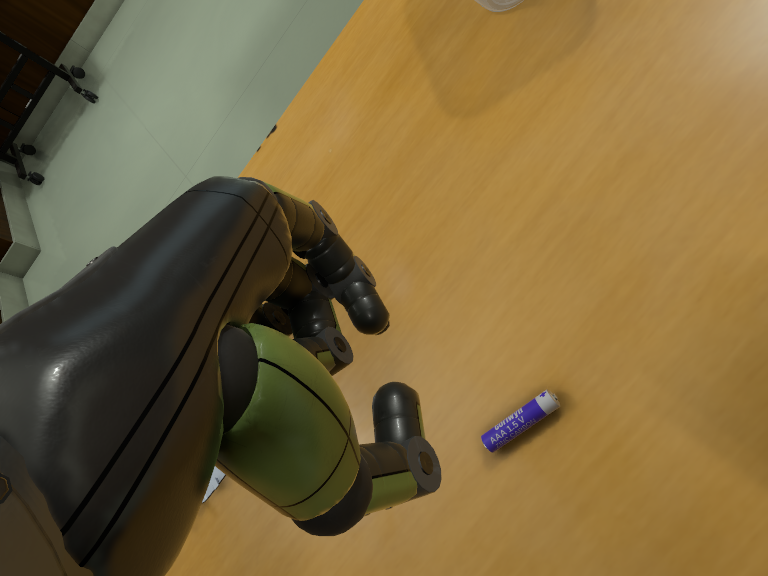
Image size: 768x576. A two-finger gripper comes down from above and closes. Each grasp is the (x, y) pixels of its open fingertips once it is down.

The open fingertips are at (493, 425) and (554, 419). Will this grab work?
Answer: No

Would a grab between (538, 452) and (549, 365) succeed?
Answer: No

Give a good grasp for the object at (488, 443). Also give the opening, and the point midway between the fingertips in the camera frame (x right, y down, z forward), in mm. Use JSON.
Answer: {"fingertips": [[506, 395], [541, 451]], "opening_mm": 33, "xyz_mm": [72, 69, 263]}

